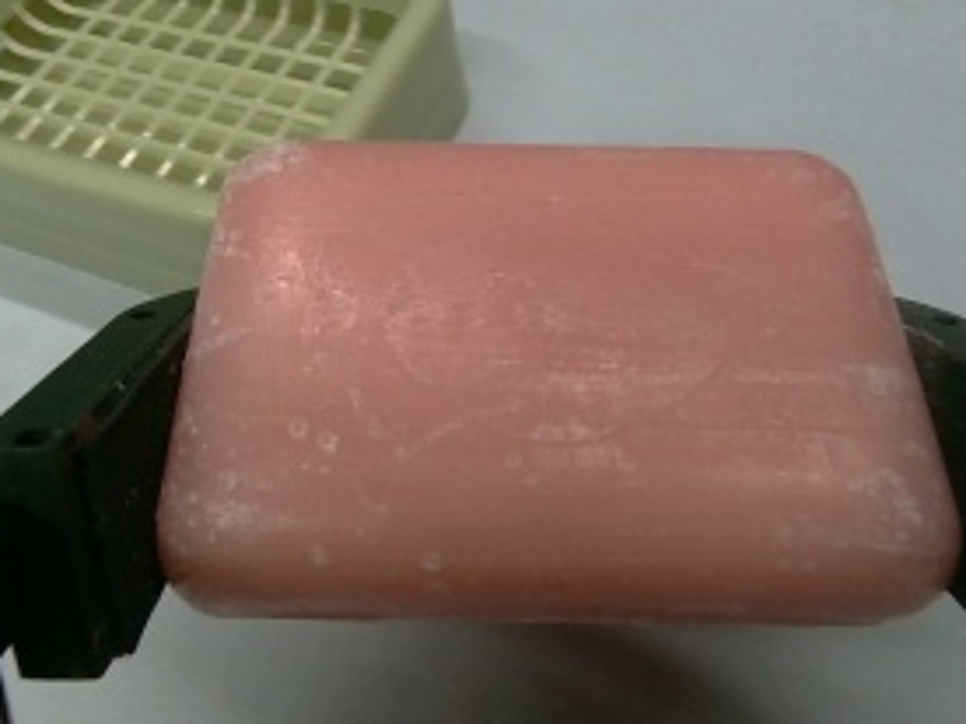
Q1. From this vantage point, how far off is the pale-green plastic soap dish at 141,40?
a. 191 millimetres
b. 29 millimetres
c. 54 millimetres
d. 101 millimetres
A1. a.

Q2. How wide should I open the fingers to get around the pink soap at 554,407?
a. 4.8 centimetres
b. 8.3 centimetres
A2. a.

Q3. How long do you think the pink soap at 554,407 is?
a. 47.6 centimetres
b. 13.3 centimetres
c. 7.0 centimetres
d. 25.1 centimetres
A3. c.

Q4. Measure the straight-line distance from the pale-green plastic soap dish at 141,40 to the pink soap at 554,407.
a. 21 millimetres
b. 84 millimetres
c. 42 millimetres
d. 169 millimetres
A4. d.

